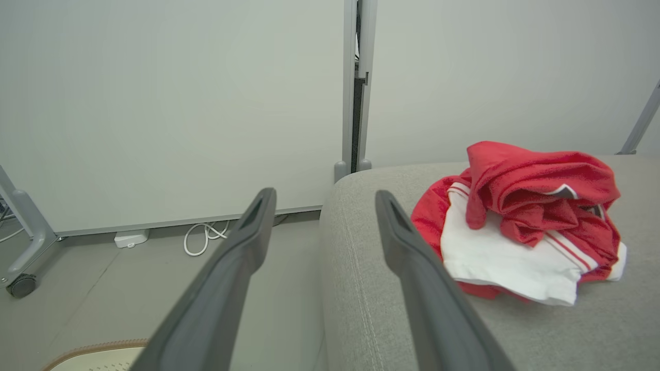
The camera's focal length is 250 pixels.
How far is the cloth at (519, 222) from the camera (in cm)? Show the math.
Actual size ~ 12.9 cm
Endpoints: (511, 292), (528, 151)
Size in the image = sqrt((528 - 511)**2 + (292 - 151)**2) = 142 px
Depth = focal length * actual size / size in the image = 250 * 12.9 / 142 = 22.7 cm
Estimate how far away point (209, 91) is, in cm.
62.2
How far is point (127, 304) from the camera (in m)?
0.62
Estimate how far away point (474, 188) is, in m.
0.24
